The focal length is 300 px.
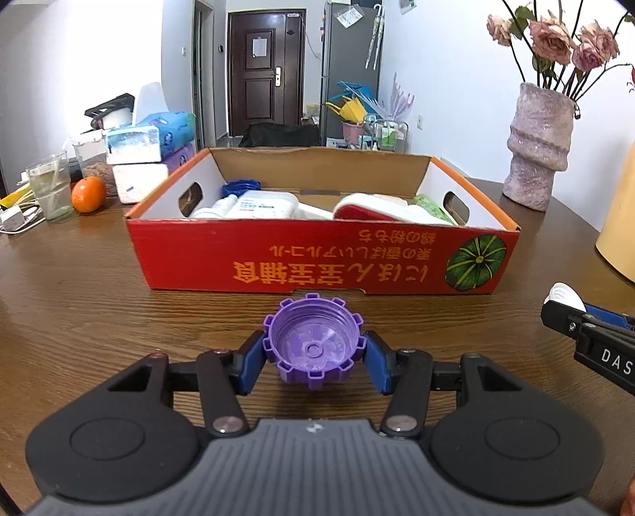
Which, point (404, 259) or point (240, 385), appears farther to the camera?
point (404, 259)

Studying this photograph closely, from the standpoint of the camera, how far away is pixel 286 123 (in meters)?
4.263

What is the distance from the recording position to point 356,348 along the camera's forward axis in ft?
0.455

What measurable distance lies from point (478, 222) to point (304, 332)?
0.725 feet

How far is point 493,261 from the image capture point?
22.6cm

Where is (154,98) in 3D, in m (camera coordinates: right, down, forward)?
(-0.259, -0.267, 0.369)

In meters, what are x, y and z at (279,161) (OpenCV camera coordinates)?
(-0.051, -0.145, 0.397)

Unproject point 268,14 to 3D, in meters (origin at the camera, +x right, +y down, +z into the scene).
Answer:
(-0.698, -3.719, 3.192)

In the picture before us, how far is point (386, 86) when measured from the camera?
2.254 m

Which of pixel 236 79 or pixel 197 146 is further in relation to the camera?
pixel 236 79

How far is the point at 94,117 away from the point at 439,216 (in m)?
0.571

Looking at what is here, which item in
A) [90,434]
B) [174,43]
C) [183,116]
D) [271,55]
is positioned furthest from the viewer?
[271,55]

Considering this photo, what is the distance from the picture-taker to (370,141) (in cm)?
201.2

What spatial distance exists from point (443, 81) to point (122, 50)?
8.704 feet

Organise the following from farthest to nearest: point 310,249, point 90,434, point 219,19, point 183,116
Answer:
1. point 219,19
2. point 183,116
3. point 310,249
4. point 90,434

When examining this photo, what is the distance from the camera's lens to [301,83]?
12.801ft

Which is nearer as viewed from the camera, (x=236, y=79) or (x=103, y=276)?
(x=103, y=276)

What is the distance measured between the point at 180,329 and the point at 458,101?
1.495 m

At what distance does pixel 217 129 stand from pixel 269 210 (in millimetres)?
4263

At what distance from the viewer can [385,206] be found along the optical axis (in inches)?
10.15

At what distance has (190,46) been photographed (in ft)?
7.903

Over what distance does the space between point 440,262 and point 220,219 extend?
0.172 m

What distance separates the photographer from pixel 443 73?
1249 mm
